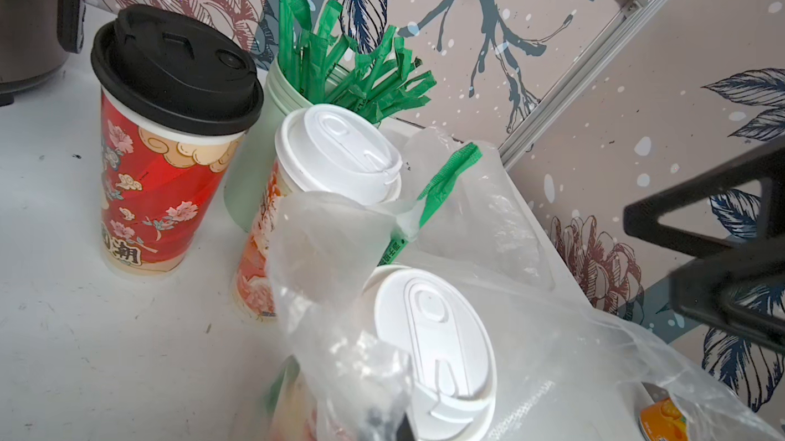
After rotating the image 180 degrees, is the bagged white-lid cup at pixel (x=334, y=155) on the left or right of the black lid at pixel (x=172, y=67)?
left

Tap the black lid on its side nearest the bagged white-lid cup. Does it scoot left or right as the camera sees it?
left

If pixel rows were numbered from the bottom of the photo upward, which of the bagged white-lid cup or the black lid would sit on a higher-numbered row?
the black lid

